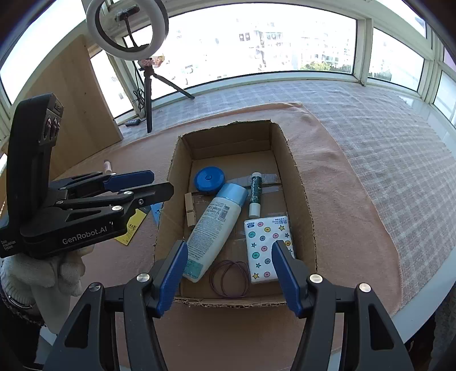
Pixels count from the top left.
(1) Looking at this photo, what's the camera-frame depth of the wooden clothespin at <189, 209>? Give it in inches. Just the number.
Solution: 9.7
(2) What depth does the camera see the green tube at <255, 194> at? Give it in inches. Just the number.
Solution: 9.4
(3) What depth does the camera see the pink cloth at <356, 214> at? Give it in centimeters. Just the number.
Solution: 21.0
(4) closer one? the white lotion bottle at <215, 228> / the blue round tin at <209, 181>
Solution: white lotion bottle
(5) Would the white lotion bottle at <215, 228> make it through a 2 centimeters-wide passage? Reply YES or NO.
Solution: NO.
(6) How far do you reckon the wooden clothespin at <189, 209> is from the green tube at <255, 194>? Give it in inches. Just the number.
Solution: 3.8
